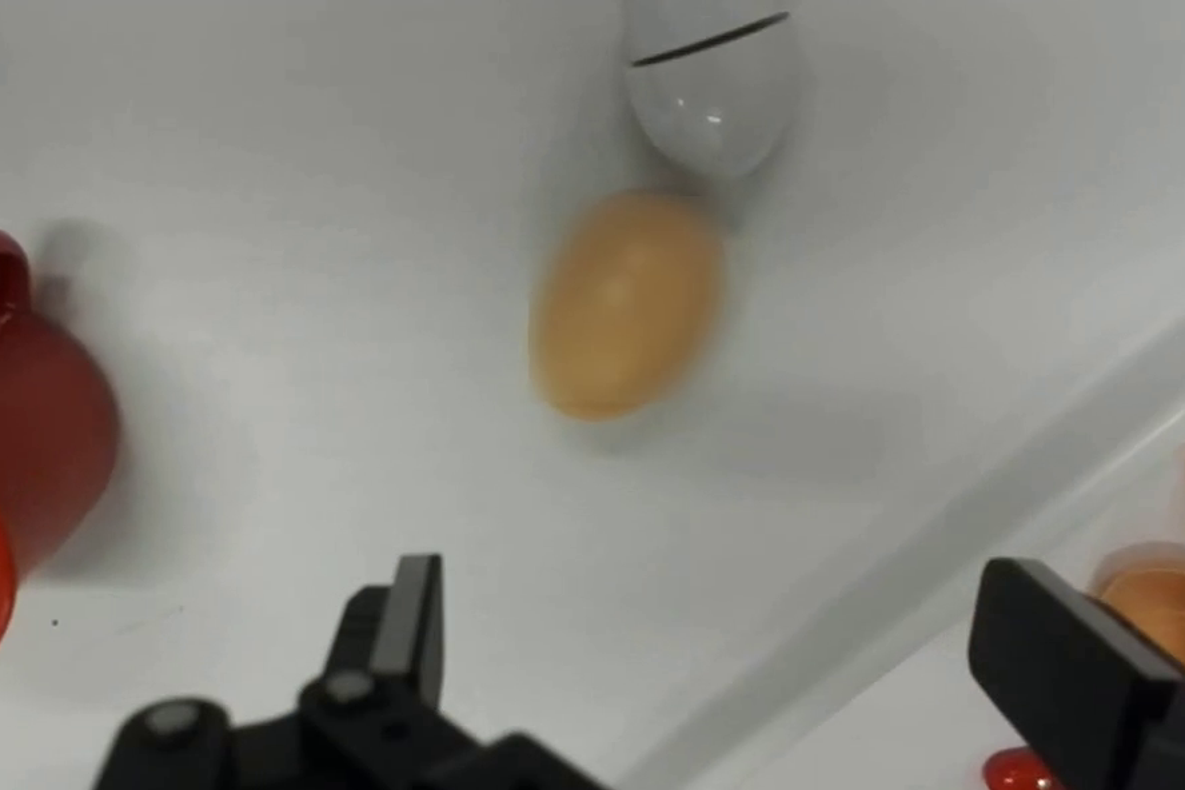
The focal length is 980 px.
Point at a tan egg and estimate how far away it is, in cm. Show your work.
Location: (625, 306)
Edges: (566, 415), (685, 198)
Apparent size = sqrt((685 - 566)**2 + (415 - 198)**2) = 247 px
True size ~ 6.2 cm
Distance = focal length * true size / apparent size = 980 * 6.2 / 247 = 24.6 cm
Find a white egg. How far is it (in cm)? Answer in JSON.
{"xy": [713, 107], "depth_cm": 22.6}
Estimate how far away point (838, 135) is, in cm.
26.3
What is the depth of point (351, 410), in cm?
29.9
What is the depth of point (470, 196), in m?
0.27
